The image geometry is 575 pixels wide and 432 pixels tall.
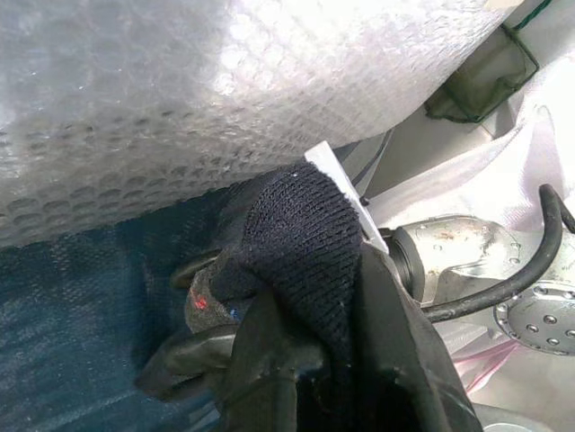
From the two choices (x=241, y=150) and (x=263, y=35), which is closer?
(x=263, y=35)

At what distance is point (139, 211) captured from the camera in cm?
16.0

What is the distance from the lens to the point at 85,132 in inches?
4.17

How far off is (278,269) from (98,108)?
7.2 centimetres

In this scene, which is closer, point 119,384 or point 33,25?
point 33,25

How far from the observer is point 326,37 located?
0.13 metres

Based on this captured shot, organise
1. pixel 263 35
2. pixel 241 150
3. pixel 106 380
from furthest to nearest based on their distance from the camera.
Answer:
pixel 106 380 > pixel 241 150 > pixel 263 35

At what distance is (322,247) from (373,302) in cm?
1.3

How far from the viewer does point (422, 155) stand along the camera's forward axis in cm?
47.5

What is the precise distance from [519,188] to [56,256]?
1.229ft

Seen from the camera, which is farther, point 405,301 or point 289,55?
point 289,55

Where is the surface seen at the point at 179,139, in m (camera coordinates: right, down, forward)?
(-0.039, -0.027, 0.130)

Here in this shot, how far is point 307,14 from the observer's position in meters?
0.12

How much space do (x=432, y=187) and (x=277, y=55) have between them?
325mm

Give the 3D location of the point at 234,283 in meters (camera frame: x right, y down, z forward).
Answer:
(-0.013, 0.016, 0.086)

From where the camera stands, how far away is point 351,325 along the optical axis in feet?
0.21

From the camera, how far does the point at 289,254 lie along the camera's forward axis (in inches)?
2.65

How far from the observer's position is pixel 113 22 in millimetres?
84

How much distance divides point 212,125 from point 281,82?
3.0 cm

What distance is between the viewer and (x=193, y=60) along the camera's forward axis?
10.5cm

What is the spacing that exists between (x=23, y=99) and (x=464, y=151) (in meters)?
0.44

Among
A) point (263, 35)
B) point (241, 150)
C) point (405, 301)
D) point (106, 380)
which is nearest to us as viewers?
point (405, 301)

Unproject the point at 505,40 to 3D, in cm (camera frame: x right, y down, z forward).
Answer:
(21.2, -17.2, 36.2)
